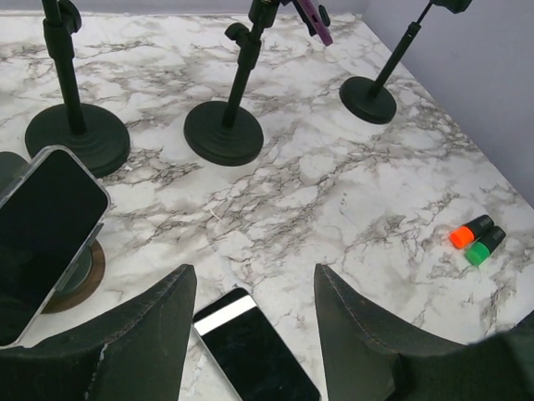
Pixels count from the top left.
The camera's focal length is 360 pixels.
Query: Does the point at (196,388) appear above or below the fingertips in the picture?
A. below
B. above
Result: A.
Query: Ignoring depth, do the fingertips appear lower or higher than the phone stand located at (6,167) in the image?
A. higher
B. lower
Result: B.
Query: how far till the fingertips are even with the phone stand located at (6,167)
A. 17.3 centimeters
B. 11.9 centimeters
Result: B.
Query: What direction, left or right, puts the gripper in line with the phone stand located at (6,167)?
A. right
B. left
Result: B.
